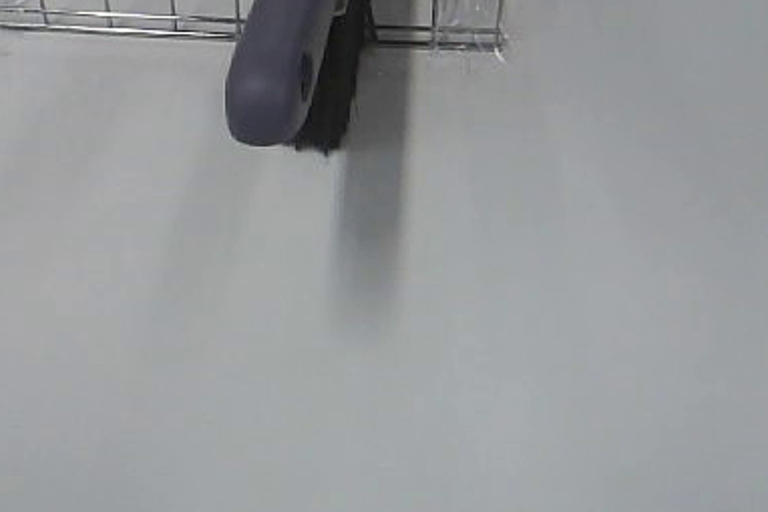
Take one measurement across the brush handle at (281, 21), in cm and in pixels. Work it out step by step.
Physical span: about 3.0 cm
Edges: (251, 12), (325, 36)
Apparent span = sqrt((325 - 251)^2 + (36 - 12)^2) = 78 px
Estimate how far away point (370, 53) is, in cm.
56.3
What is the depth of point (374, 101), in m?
0.537
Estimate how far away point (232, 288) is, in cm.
45.1
